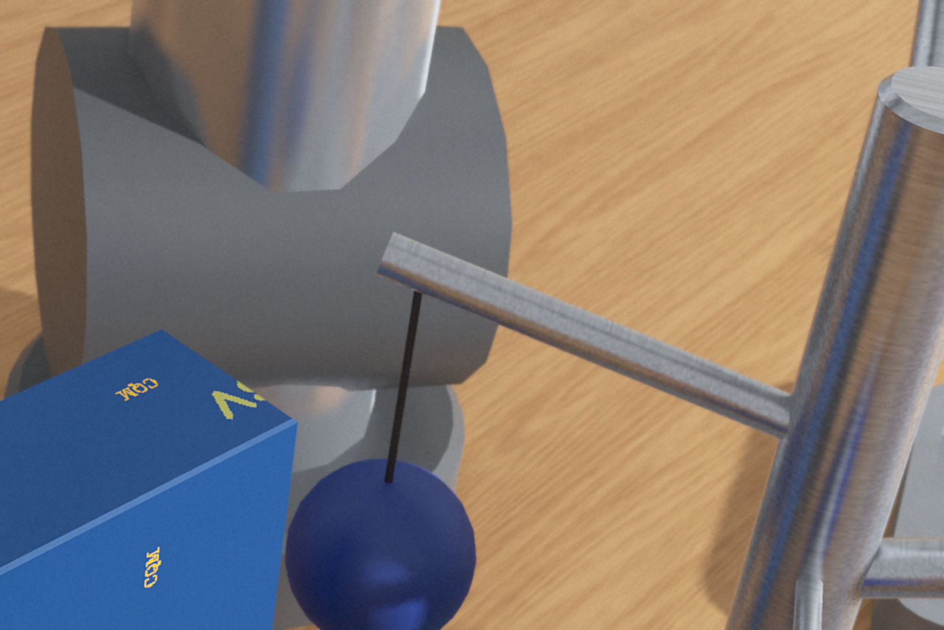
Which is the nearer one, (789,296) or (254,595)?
(254,595)

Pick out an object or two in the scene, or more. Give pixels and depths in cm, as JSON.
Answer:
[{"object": "ball", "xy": [380, 549], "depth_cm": 44.1}]

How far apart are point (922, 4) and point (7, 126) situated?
45.1 centimetres

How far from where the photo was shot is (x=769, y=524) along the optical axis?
42.8cm

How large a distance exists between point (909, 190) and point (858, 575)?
9.2 centimetres

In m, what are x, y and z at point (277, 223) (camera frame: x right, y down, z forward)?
(-0.049, -0.023, 0.516)

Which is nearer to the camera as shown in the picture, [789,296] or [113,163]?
[113,163]

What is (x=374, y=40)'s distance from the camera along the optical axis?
19.70 inches

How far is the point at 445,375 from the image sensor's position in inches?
22.41

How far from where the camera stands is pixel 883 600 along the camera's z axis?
0.600 m

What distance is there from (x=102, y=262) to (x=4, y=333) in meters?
0.176

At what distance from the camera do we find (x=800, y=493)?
418mm

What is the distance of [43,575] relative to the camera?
0.350 m

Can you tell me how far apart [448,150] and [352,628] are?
0.140m

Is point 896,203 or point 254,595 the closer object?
point 896,203

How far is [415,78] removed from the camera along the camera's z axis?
1.724 feet

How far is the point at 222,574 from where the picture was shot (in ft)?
1.287

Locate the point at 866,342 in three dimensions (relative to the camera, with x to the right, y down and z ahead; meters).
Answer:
(0.075, 0.005, 0.395)
